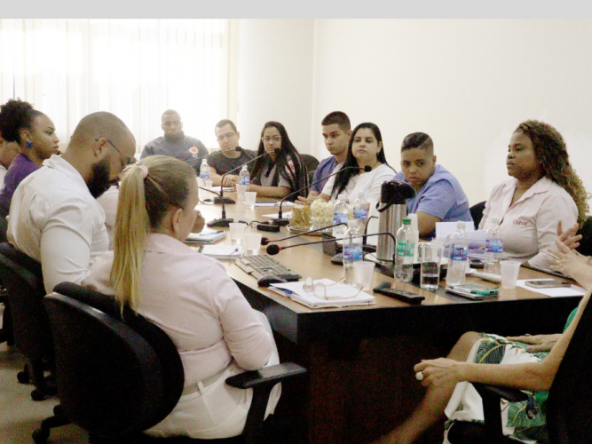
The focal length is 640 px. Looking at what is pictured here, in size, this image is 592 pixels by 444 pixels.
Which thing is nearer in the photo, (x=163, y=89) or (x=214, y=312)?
(x=214, y=312)

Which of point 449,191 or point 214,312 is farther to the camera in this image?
point 449,191

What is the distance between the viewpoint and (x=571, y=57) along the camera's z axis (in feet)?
12.1

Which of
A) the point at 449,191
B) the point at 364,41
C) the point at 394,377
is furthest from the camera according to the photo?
the point at 364,41

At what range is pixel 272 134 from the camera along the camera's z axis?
4988 mm

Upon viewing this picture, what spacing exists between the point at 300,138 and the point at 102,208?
197 inches

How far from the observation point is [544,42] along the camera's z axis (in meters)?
3.91

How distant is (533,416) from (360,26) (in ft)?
17.4

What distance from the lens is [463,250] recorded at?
2061 millimetres

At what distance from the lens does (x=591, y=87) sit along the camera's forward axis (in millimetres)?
3554

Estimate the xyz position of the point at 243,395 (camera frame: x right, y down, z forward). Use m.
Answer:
(-0.12, 0.41, 1.51)

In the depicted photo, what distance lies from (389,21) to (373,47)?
374 millimetres

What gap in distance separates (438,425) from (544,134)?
1.53 m

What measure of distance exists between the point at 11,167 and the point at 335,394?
6.57 feet

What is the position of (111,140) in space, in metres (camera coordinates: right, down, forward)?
(-0.64, -0.28, 2.26)

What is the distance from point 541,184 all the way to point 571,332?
5.49ft

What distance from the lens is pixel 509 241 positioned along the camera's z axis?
9.63 ft

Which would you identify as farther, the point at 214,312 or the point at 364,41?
the point at 364,41

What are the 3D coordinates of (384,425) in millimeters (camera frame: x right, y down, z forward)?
(298, 684, 2150)

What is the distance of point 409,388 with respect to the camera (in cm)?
218

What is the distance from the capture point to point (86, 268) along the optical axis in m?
2.03

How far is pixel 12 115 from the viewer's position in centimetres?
327

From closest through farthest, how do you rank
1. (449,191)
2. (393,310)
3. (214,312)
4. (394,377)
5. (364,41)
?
(214,312), (393,310), (394,377), (449,191), (364,41)
